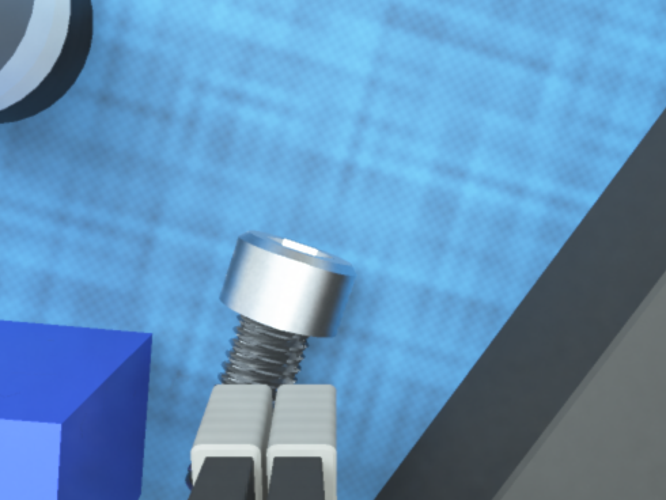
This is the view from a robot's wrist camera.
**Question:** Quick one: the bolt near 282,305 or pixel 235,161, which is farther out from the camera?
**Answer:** pixel 235,161

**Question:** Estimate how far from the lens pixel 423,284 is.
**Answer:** roughly 0.155 m

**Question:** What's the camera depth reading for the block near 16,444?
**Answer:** roughly 0.096 m

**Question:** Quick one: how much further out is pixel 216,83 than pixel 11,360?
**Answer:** roughly 0.026 m

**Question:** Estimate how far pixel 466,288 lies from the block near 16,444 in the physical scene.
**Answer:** roughly 0.096 m

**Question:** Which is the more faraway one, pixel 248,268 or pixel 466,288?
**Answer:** pixel 466,288

